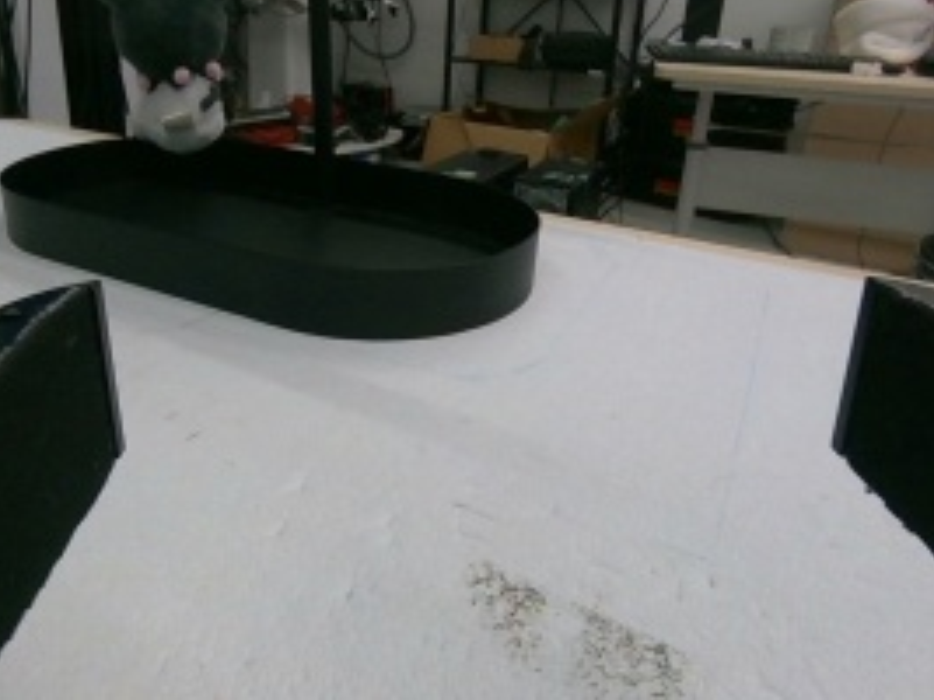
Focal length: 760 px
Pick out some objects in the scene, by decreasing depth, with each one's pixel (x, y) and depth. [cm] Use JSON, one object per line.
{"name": "cardboard box", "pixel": [480, 47], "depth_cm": 308.1}
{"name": "cardboard box", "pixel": [536, 134], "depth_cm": 250.5}
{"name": "computer keyboard", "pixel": [662, 50], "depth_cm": 146.4}
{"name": "black oval tray", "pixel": [292, 239], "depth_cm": 40.7}

